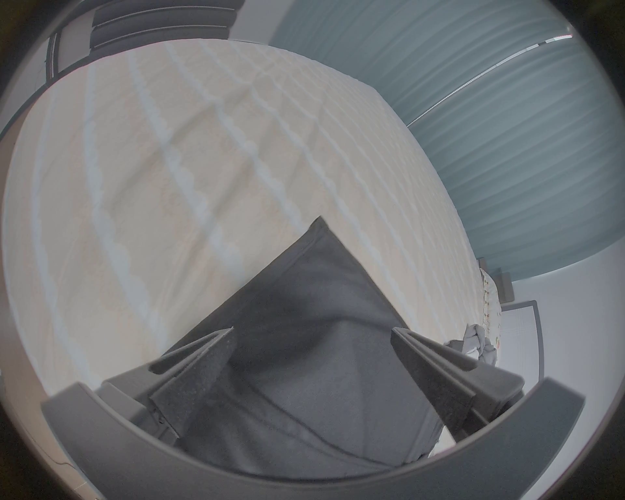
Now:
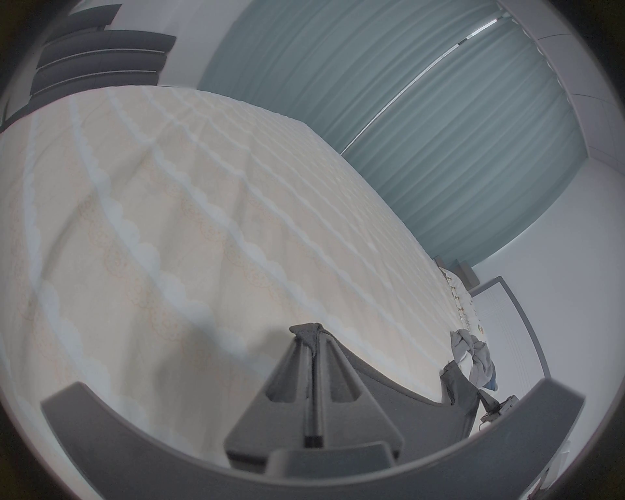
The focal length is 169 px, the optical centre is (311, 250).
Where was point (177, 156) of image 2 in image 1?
[268, 98]
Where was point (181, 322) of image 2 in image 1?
[265, 189]
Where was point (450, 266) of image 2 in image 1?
[491, 272]
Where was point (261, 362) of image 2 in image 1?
[307, 231]
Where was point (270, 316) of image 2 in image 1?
[320, 208]
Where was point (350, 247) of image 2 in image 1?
[393, 198]
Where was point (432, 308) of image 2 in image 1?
[457, 290]
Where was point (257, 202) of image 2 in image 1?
[324, 140]
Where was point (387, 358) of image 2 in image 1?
[399, 290]
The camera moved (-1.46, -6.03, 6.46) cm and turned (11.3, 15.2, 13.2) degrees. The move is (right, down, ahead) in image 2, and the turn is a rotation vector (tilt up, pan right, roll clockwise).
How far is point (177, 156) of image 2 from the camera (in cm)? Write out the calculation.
Match in image 1: (268, 98)
Lens distortion: too large to triangulate
Depth ≈ 15.3 cm
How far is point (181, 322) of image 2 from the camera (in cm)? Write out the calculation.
Match in image 1: (265, 189)
Lens distortion: too large to triangulate
Depth ≈ 8.7 cm
